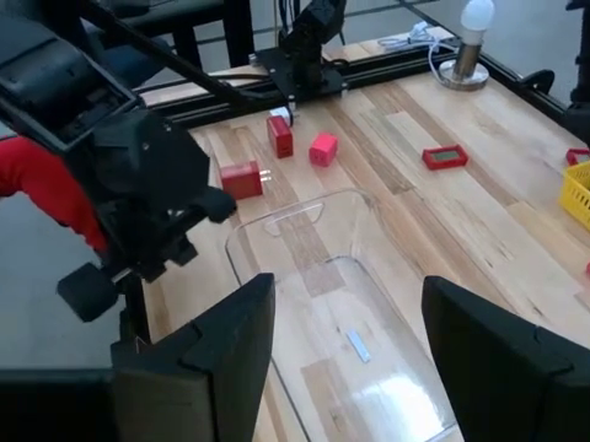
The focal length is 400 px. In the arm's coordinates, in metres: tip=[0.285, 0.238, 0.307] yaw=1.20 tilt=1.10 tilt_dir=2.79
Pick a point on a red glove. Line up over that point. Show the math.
Red glove: pixel (10, 166)
Going straight down, the gripper lands: below the image
Gap right in the image: about -0.249 m
Gap up in the image: about 0.179 m
Image right, in the arm's axes = (cos(yaw), sin(yaw)) = (cos(1.20), sin(1.20)) = (0.362, 0.932)
Image up, in the arm's axes = (-sin(yaw), cos(yaw)) = (-0.932, 0.362)
Move = gap right * image right + gap up * image up = -0.249 * (0.362, 0.932) + 0.179 * (-0.932, 0.362) = (-0.257, -0.167) m
New position = tip + move = (0.285, 0.238) + (-0.257, -0.167) = (0.028, 0.071) m
Distance to move = sqrt((-0.257)^2 + (-0.167)^2) = 0.306 m
Lined up before the move (within 0.02 m)? 0.306 >= 0.02, so no
